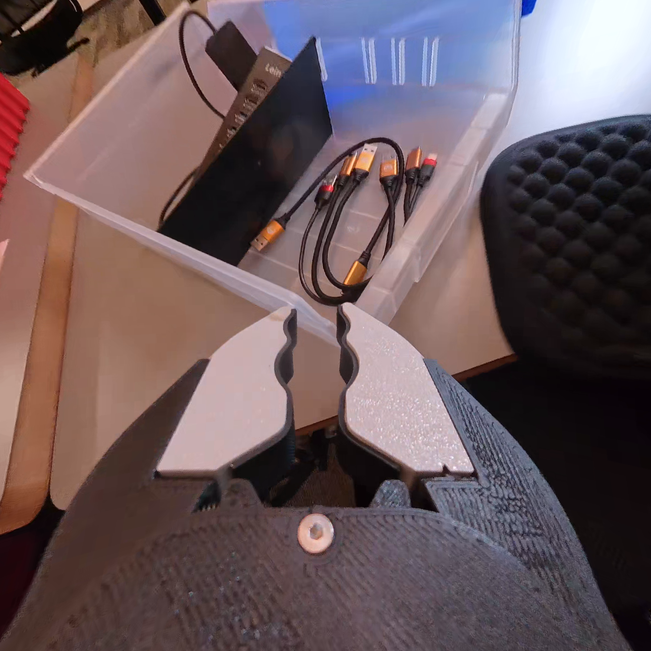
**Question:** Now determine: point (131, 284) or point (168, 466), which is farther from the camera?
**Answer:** point (131, 284)

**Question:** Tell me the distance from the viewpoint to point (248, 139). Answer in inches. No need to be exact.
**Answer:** about 8 inches

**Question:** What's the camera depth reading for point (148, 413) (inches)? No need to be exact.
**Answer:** about 3 inches

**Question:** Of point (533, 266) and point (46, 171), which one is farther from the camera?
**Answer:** point (46, 171)

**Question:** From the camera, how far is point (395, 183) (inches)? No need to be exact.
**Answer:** about 10 inches

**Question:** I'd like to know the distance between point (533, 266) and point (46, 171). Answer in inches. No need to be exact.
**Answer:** about 14 inches

